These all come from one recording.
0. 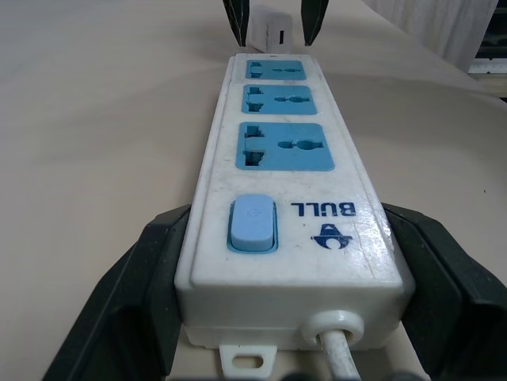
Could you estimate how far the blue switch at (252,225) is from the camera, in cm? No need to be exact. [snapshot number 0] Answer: 8
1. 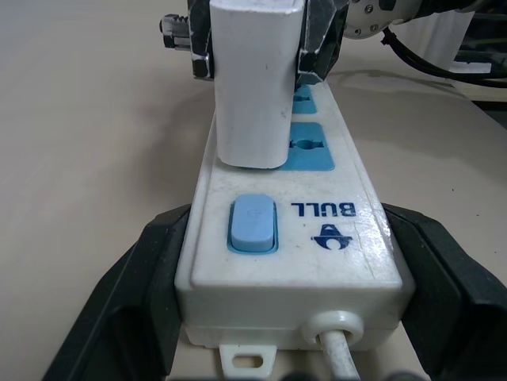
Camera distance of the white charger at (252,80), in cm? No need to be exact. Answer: 8
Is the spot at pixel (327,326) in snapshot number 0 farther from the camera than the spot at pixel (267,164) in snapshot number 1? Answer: no
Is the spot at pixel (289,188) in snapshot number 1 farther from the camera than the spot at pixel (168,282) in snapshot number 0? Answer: yes
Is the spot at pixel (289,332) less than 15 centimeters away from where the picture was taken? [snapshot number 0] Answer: yes
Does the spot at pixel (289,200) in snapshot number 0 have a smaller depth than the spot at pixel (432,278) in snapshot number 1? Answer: no
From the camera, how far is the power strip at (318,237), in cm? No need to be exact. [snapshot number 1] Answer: 8
